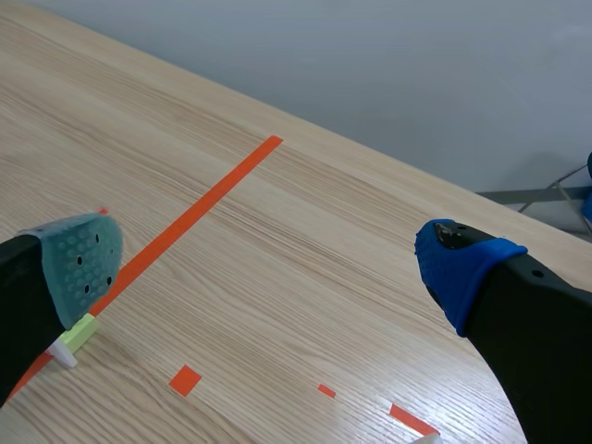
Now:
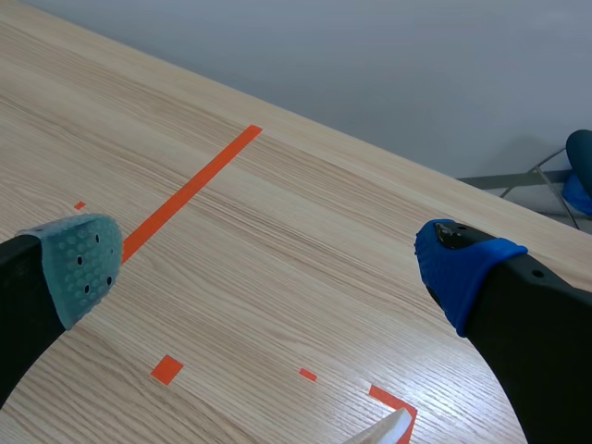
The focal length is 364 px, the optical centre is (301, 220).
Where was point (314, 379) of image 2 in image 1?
[333, 396]
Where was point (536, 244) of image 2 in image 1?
[562, 264]
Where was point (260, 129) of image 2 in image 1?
[281, 140]
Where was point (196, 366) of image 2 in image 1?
[214, 378]
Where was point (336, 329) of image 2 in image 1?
[356, 345]
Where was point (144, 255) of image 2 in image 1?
[165, 264]
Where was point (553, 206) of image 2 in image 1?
[573, 223]
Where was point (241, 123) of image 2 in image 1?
[262, 133]
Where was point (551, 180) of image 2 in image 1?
[571, 197]
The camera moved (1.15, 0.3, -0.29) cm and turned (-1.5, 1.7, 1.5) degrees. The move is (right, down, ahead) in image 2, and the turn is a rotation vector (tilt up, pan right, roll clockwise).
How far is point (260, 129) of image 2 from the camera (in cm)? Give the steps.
In image 1: (281, 140)
Lens distortion: small
Corrected for the turn = (281, 140) rotated by (1.5, -1.7, -1.5) degrees = (268, 130)
Parallax in x = 268 − 260 = 8 px, too small to triangulate
Estimated depth ≈ 52.5 cm
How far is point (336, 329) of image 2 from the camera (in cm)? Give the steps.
In image 1: (356, 345)
Lens distortion: small
Corrected for the turn = (356, 345) rotated by (1.5, -1.7, -1.5) degrees = (348, 333)
Parallax in x = 348 − 336 = 12 px
Pixels from centre = 348 − 301 = 47 px
Depth = (focal length × move right − pixels from centre × move ahead) ÷ parallax = (364 × 1.15 − 47 × (-0.29)) ÷ 12 = (418.6 − (-13.63)) ÷ 12 = 432.23 ÷ 12 = 36.0 cm
